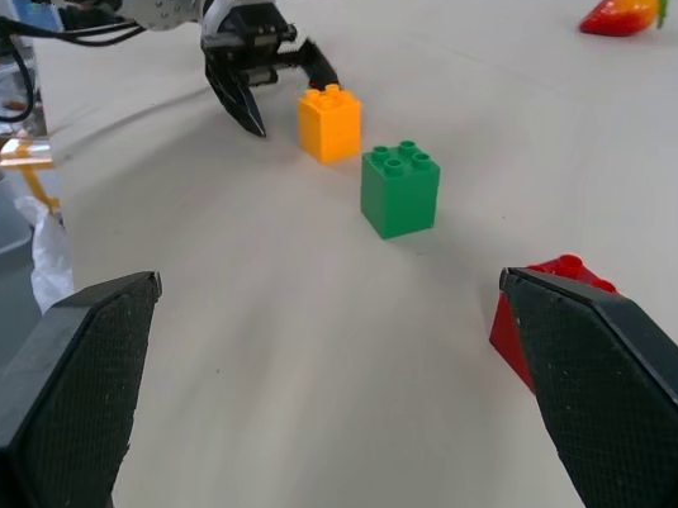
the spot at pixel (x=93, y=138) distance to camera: 38.4 centimetres
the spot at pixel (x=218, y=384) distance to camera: 20.2 centimetres
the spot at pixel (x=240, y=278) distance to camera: 25.2 centimetres
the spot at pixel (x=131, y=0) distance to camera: 34.8 centimetres
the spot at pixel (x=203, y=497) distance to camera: 16.7 centimetres
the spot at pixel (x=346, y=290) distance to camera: 24.4 centimetres
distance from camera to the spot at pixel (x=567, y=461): 8.3 centimetres
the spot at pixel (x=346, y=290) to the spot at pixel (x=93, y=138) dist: 26.7 centimetres
